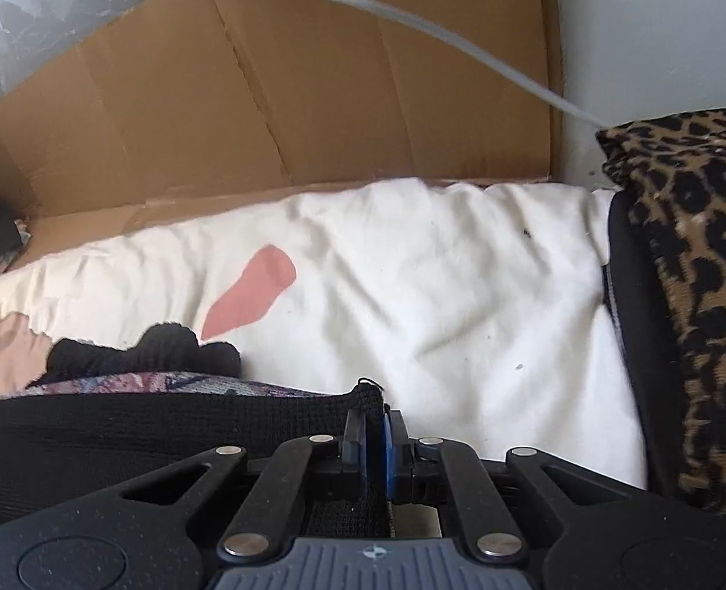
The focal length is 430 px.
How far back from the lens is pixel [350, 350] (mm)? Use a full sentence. From the lens, pixel [350, 350] is about 220 mm away.
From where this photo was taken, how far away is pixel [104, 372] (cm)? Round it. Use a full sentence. Along the camera's viewing axis, pixel [104, 372] is 19 cm out.
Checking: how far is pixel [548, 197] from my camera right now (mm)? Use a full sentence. Pixel [548, 197] sits 262 mm from the camera.
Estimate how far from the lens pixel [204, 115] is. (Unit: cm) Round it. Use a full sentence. The range from the camera to pixel [204, 115] is 35 cm.
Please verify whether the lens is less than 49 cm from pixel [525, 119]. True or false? True.
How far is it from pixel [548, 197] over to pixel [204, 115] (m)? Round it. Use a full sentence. The estimated distance from pixel [204, 115] to pixel [548, 197] is 0.30 m.
